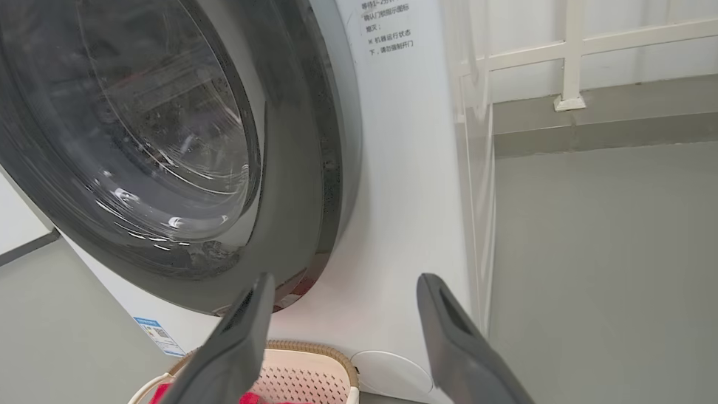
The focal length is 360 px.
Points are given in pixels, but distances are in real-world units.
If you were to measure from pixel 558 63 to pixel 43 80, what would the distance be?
3.670ft

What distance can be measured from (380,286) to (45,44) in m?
0.415

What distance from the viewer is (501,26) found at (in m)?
1.032

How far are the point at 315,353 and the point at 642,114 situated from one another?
3.142 ft

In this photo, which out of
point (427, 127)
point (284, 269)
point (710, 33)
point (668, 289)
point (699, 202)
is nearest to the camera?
point (427, 127)

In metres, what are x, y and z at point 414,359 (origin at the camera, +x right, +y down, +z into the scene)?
(0.065, 0.182, 0.405)

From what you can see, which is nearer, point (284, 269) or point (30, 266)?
point (284, 269)

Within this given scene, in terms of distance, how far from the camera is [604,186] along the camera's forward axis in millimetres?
826

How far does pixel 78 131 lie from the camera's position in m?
0.412

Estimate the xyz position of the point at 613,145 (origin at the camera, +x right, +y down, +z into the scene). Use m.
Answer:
(0.616, -0.135, 0.941)

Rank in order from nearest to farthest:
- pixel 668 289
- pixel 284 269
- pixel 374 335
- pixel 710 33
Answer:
pixel 284 269 < pixel 374 335 < pixel 668 289 < pixel 710 33

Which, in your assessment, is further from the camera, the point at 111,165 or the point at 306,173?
the point at 111,165

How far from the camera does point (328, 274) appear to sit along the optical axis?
0.371m

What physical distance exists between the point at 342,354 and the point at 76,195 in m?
0.385

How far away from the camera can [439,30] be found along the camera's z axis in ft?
0.771

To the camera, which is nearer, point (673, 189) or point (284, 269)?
point (284, 269)

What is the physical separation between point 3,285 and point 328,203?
1696mm

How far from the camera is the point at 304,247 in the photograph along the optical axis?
302mm

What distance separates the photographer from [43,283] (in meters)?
1.166

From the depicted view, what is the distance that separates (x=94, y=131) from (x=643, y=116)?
3.590 feet

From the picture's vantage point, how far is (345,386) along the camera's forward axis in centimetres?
43.8

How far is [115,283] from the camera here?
1.782 feet

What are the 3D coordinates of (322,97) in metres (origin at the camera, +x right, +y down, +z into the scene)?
(-0.023, -0.064, 0.237)
